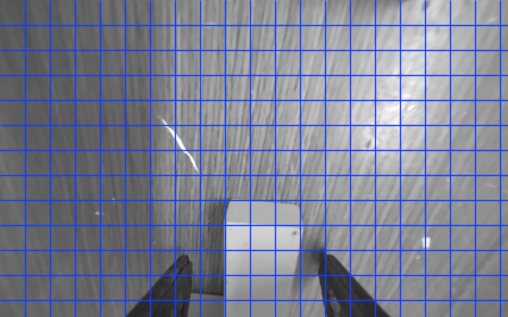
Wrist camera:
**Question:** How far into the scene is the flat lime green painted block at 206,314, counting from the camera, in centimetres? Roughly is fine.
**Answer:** about 10 centimeters

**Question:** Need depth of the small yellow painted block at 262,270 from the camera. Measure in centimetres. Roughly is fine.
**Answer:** about 8 centimeters

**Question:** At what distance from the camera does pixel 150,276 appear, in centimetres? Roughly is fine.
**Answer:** about 11 centimeters

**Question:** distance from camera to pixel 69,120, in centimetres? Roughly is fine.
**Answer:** about 8 centimeters

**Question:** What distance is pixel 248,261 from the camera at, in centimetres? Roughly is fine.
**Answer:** about 8 centimeters

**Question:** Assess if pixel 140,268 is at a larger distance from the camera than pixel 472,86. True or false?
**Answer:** true

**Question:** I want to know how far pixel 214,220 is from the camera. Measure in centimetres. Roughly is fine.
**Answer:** about 9 centimeters

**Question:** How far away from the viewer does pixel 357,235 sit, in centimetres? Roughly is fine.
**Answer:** about 9 centimeters

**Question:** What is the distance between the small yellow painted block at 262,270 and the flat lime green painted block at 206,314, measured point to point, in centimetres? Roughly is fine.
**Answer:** about 5 centimeters

